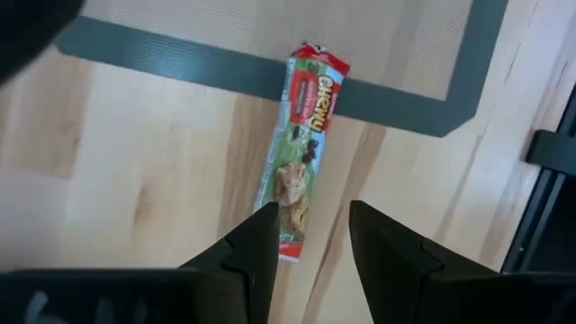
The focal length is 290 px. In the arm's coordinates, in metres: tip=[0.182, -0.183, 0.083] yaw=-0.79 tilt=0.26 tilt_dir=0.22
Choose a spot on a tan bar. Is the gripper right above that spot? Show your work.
Tan bar: at (303, 148)
Spot straight below the gripper: (288, 177)
Offset right in the image ≈ 0.011 m
Offset up in the image ≈ 0.019 m
Image right, in the arm's axes = (cos(yaw), sin(yaw)) = (cos(-0.79), sin(-0.79)) = (0.704, -0.710)
Image up, in the arm's axes = (-sin(yaw), cos(yaw)) = (0.710, 0.704)
Move = offset right × image right + offset up × image up = 0.011 × (0.704, -0.710) + 0.019 × (0.710, 0.704) = (0.021, 0.006) m
Target = tip + move = (0.182, -0.183) + (0.021, 0.006) = (0.203, -0.177) m
Distance to move = √(0.021² + 0.006²) = 0.022 m
Lined up (within 0.02 m)? 0.022 ≥ 0.02, so no
